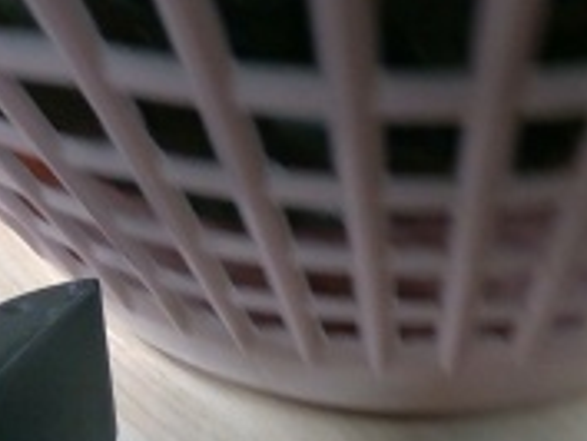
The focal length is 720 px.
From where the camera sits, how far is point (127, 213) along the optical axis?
0.254 feet

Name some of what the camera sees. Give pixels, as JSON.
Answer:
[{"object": "basket wall", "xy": [386, 121]}]

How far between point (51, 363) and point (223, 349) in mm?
28

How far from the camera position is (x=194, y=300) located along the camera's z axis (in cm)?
9.1

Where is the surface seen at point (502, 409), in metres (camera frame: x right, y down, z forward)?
(0.036, 0.032, 0.118)

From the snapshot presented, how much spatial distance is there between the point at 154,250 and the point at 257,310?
0.014 meters

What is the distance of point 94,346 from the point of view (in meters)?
0.085

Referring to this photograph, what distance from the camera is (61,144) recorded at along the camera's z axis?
0.229 feet

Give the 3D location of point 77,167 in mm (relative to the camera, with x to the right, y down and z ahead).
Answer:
(-20, -5, 72)

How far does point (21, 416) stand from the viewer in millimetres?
72

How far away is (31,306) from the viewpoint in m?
0.081

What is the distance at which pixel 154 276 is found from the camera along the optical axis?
87 mm

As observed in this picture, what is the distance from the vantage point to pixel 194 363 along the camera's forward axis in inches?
5.00
